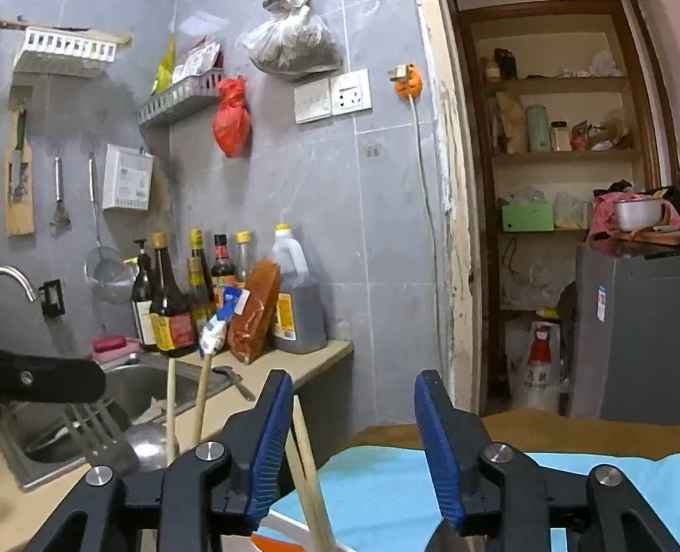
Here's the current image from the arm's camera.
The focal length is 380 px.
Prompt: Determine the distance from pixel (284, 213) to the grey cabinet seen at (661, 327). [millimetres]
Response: 1021

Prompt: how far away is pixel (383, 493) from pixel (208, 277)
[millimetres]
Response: 705

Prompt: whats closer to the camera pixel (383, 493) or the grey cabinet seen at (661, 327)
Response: pixel (383, 493)

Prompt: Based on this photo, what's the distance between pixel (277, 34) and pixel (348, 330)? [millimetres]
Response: 631

